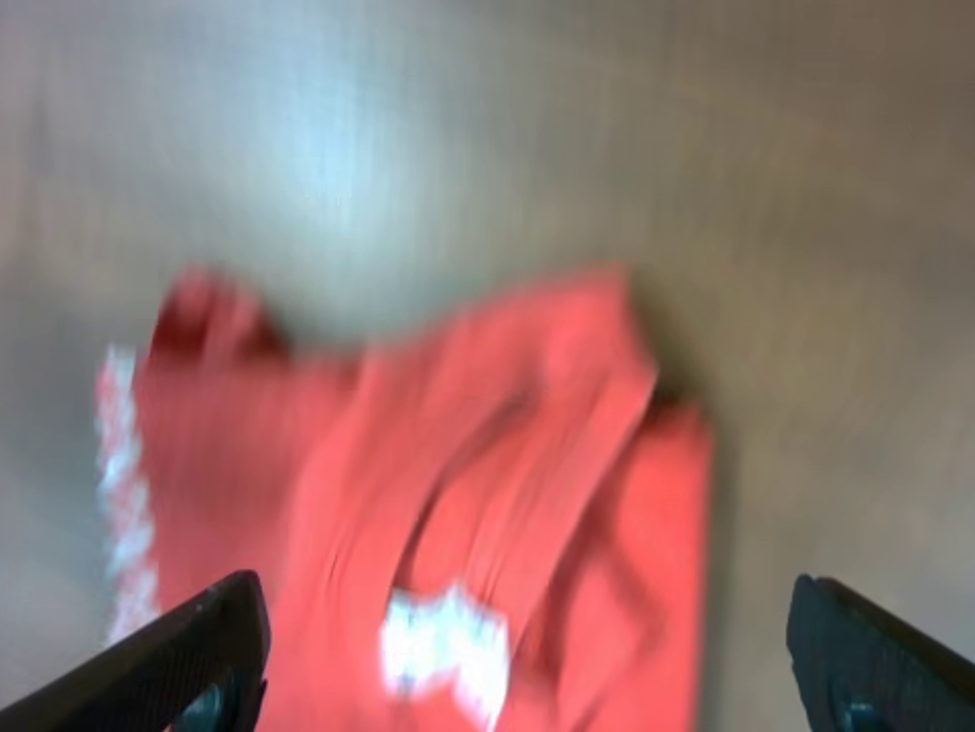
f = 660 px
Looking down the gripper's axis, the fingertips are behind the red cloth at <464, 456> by 9.7 cm.
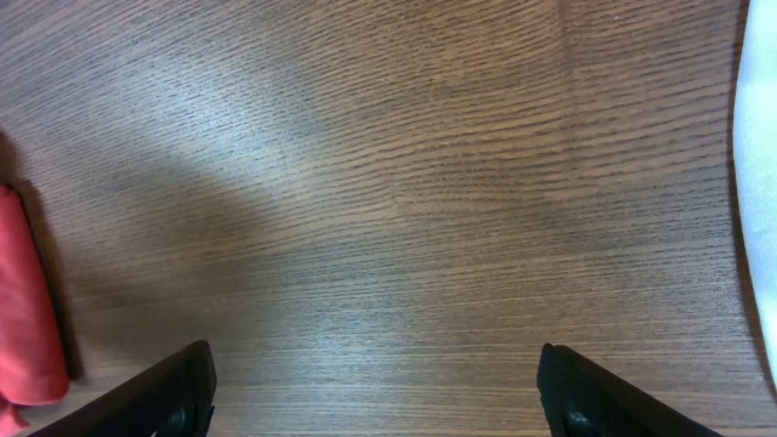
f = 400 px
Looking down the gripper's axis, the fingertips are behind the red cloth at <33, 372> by 11.7 cm.
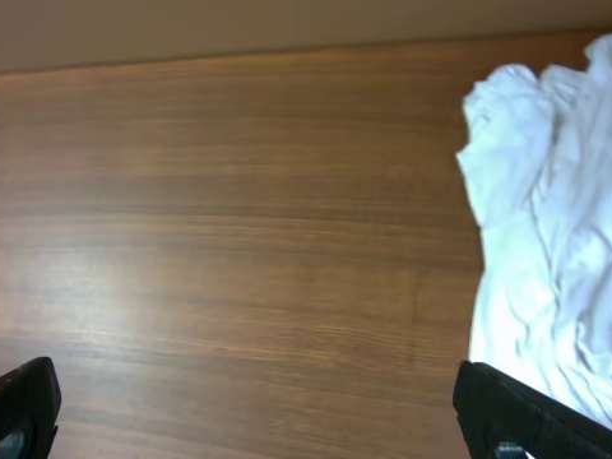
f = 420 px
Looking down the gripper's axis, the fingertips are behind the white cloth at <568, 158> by 32.9 cm.
